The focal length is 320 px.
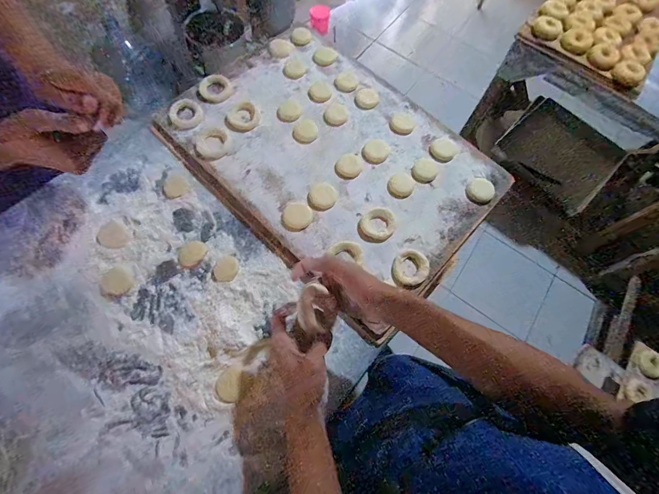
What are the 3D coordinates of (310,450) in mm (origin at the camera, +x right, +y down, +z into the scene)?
(-26, 282, 441)

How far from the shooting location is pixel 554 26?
103.7 cm

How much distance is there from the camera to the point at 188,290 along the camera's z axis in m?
0.53

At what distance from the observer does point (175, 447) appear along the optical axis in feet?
1.48

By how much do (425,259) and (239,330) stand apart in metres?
0.33

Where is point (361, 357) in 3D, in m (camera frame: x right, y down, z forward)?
(0.050, 0.177, 0.508)

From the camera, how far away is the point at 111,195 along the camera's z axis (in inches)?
22.64

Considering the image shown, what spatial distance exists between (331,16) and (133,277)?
7.265ft

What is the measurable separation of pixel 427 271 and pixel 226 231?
358mm

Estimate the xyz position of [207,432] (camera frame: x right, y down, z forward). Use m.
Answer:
(-0.175, 0.267, 0.458)

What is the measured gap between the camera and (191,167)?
61.5cm

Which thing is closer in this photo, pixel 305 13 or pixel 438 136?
pixel 438 136

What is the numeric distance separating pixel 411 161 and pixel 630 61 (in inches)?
39.44

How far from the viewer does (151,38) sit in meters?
1.60

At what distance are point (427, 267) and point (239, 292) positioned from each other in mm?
320

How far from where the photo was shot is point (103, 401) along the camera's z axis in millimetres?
464

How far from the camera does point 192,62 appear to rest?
1.71 metres

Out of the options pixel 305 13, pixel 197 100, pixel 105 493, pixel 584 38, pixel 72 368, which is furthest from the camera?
pixel 305 13

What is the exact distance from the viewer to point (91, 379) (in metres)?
0.47

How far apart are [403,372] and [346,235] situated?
9.40 inches

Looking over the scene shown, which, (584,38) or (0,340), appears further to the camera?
(584,38)

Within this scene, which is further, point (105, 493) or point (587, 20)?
point (587, 20)

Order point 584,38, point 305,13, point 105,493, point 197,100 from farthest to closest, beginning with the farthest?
1. point 305,13
2. point 584,38
3. point 197,100
4. point 105,493
